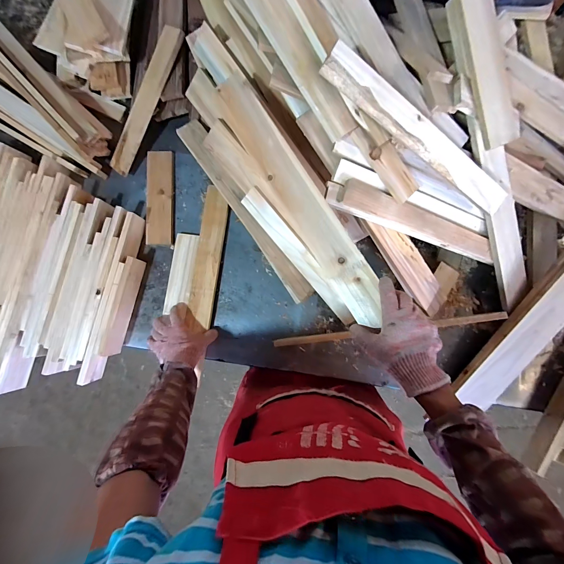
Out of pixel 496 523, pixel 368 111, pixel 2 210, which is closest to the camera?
pixel 496 523

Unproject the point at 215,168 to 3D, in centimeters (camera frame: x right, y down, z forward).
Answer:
(-15.4, -26.2, 65.6)

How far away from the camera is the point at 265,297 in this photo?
70.0cm

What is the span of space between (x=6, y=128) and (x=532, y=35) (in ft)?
4.202

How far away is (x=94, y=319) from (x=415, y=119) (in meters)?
0.765

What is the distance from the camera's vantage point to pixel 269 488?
0.753 ft

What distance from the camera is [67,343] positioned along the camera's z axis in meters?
0.638

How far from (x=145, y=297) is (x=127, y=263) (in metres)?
0.106

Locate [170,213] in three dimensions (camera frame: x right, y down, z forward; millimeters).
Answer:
(-285, -174, 720)

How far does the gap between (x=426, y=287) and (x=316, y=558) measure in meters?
0.540

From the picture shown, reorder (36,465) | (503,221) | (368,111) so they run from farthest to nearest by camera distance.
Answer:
(36,465) → (503,221) → (368,111)

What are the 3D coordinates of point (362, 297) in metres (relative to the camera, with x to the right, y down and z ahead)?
(0.136, 0.026, 0.478)

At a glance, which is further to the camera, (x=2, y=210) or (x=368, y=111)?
(x=2, y=210)

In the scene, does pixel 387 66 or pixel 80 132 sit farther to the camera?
pixel 80 132

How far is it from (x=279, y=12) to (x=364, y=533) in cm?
65.5

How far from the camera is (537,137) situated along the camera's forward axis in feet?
2.163

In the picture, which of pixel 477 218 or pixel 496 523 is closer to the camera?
pixel 496 523

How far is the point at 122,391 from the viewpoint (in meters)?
1.372

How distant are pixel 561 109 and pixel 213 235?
0.847 metres

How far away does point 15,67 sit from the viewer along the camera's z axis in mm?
672

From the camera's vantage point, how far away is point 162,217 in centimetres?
71.7

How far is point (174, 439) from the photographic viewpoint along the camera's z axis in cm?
39.8

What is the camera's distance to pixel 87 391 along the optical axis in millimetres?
1337
